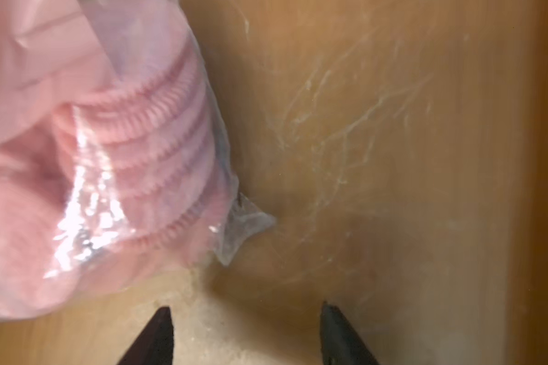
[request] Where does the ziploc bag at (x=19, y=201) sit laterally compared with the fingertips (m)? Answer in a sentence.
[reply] The side-to-side move that centers the gripper on the ziploc bag at (x=19, y=201) is 0.058 meters to the left.
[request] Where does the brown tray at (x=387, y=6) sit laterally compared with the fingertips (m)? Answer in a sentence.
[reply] The side-to-side move that centers the gripper on the brown tray at (x=387, y=6) is 0.042 meters to the right.
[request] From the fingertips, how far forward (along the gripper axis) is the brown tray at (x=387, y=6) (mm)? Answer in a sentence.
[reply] In the gripper's forward direction, the gap from the tips to the brown tray at (x=387, y=6) measures 41 millimeters.
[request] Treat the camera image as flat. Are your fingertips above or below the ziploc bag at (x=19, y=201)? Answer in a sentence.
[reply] The fingertips appear below the ziploc bag at (x=19, y=201) in the camera image.
